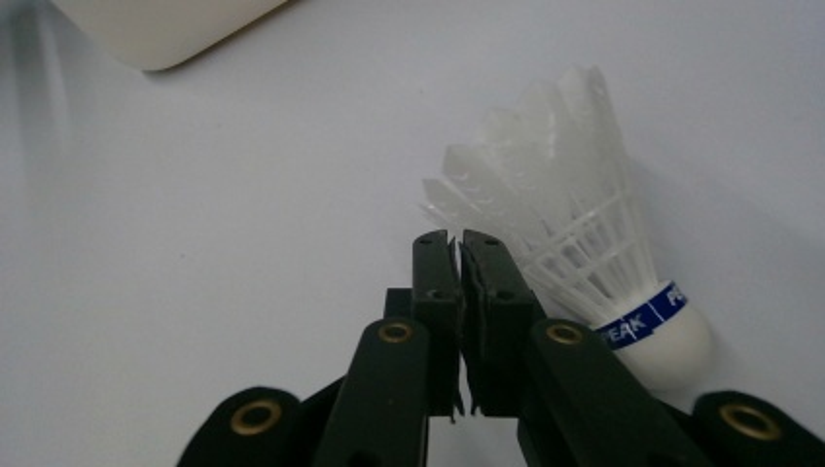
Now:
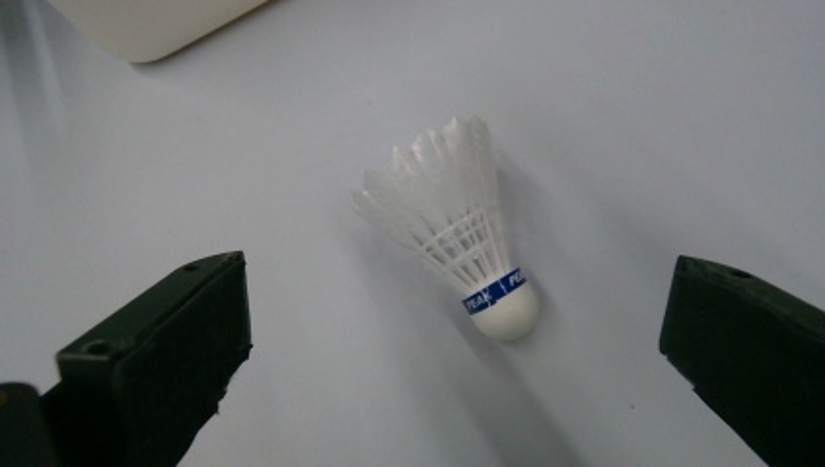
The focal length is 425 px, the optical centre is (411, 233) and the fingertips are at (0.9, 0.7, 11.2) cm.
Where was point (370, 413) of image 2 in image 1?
out of view
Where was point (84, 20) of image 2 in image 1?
[93, 24]
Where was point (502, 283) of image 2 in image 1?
[654, 304]
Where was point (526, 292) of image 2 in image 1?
[691, 318]
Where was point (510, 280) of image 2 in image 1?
[669, 299]
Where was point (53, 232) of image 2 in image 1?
[49, 263]
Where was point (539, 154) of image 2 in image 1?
[660, 139]
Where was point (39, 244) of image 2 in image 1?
[32, 278]
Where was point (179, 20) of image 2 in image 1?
[196, 17]
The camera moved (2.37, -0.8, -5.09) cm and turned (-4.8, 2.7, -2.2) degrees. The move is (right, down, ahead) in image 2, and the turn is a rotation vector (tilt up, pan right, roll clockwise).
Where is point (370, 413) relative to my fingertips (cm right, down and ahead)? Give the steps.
Match in image 1: out of view, so can't triangulate
Depth by eye ≈ 17.1 cm
Right of the camera = (x - centre x) * depth / focal length = (370 - 411) * 17.1 / 425 = -1.6 cm
Down from the camera = (y - centre y) * depth / focal length = (413 - 233) * 17.1 / 425 = 7.2 cm
Offset = (right, down, depth) - fingertips = (-1.6, 7.2, 17.1) - (0.9, 0.7, 11.2) = (-2.5, 6.5, 5.9) cm
Between the fingers? no
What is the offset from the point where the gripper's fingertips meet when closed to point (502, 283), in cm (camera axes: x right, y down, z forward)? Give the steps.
Match in image 1: (654, 304)
Lens distortion: small
With the camera's turn undone = (654, 304) rotated by (4.8, -2.7, 2.2) degrees = (624, 275)
Shift in x = 624 - 502 = 122 px
Pixels from centre = 624 - 411 = 213 px
Depth = (focal length * move right - pixels from centre * move ahead) / shift = (425 * 2.37 - 213 * (-5.09)) / 122 = (1007.25 - (-1084.17)) / 122 = 2091.42 / 122 = 17.1 cm
Right of the camera = (x - centre x) * depth / focal length = (502 - 411) * 17.1 / 425 = 3.7 cm
Down from the camera = (y - centre y) * depth / focal length = (283 - 233) * 17.1 / 425 = 2.0 cm
Offset = (right, down, depth) - fingertips = (3.7, 2.0, 17.1) - (0.9, 0.7, 11.2) = (2.8, 1.3, 5.9) cm
Between the fingers? no
